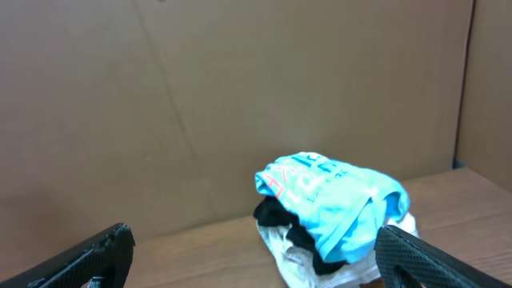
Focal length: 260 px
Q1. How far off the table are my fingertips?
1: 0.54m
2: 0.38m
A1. 2

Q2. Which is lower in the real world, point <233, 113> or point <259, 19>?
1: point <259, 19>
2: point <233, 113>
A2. 2

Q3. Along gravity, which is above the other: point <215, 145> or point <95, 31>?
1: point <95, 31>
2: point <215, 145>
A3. 1

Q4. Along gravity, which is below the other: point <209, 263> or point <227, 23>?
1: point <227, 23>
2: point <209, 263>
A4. 2

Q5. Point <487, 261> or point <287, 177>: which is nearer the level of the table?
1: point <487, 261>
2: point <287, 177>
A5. 1

